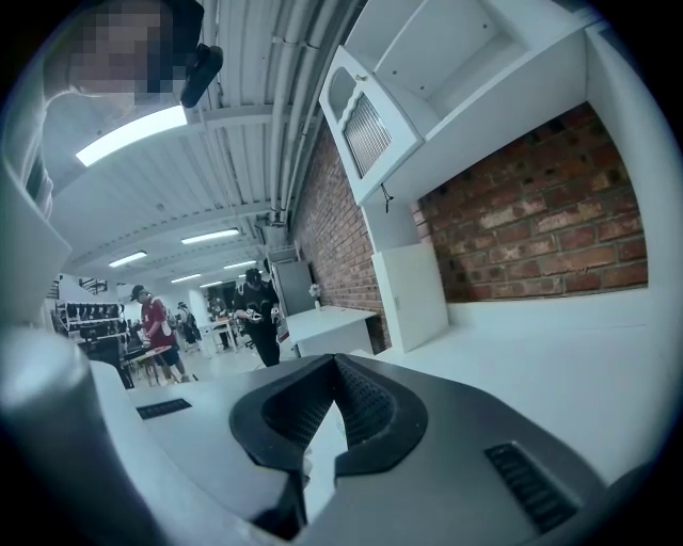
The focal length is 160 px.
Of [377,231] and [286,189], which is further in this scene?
[286,189]

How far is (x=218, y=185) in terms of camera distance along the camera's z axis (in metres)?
1.886

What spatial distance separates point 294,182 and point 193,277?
3548 mm

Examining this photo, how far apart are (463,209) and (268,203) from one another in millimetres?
3089

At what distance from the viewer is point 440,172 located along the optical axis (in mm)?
387

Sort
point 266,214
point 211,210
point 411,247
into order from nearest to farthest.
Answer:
point 411,247 → point 211,210 → point 266,214

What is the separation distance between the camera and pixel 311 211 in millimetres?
1985

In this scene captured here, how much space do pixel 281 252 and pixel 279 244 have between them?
2.991 feet

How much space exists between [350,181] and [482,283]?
595 mm

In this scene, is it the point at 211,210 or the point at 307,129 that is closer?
the point at 307,129

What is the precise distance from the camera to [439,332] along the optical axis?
49.6 centimetres

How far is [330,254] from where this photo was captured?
170.4cm

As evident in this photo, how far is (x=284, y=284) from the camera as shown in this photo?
2.315 meters

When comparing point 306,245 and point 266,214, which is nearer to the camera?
point 306,245

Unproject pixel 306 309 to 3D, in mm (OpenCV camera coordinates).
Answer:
(-502, 529, 2363)

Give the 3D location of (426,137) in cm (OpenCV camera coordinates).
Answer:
(18.2, -29.1, 25.5)

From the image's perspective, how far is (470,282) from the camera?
0.508 metres

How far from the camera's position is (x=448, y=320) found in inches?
20.95

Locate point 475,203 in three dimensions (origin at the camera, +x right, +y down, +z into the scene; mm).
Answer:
(456, -242, 424)

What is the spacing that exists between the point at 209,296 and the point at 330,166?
4.072 m

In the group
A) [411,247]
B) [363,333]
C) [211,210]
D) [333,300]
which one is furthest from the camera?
[211,210]

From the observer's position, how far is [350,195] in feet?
3.611

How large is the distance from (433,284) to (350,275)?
91.1 cm
